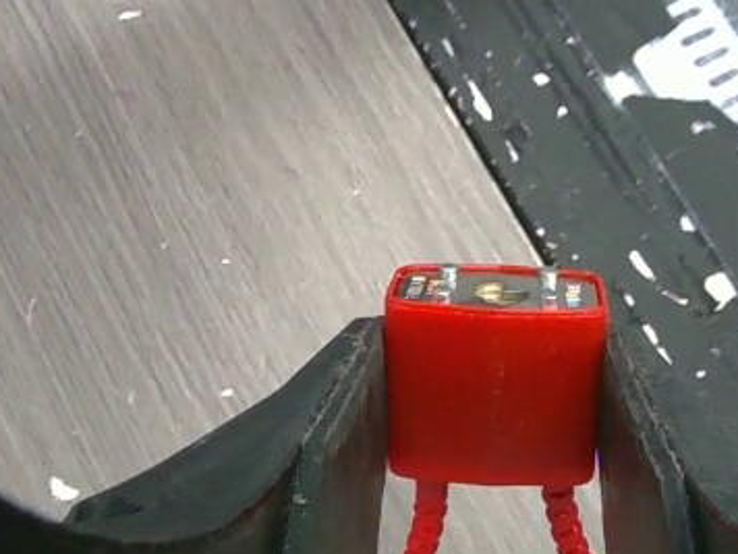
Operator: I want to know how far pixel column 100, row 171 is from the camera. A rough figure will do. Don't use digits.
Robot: thirty-six centimetres
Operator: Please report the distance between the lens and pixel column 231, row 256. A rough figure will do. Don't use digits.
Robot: thirty-five centimetres
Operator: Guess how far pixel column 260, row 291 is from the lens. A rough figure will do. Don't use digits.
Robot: thirty-five centimetres
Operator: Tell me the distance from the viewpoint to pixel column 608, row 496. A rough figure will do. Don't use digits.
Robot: eleven centimetres
